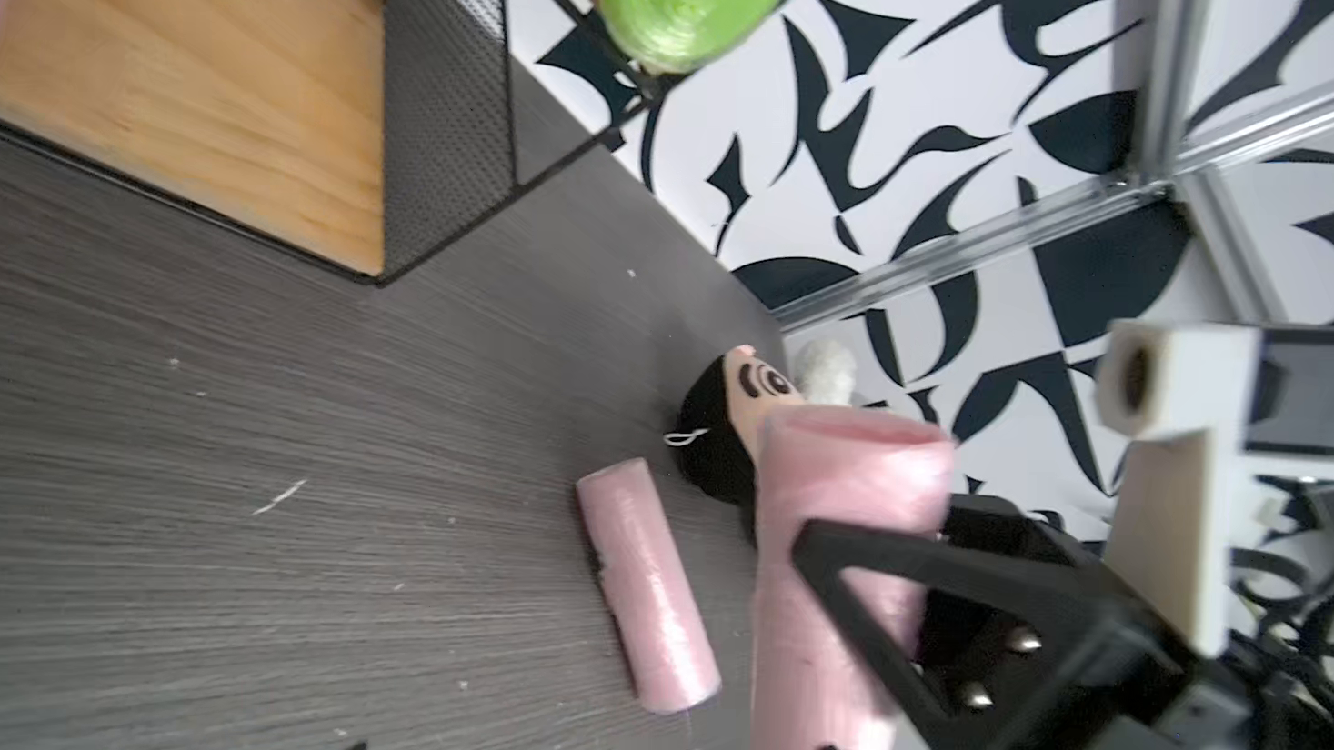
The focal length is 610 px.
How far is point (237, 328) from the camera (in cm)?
23.2
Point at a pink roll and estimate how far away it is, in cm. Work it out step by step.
Pixel: (648, 595)
Endpoints: (607, 468), (686, 708)
Apparent span = √((686 − 607)² + (708 − 468)²) = 253 px
True span ≈ 14.1 cm
Depth = focal length × true span / apparent span = 610 × 14.1 / 253 = 34.0 cm
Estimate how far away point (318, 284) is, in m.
0.267
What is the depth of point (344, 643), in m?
0.237
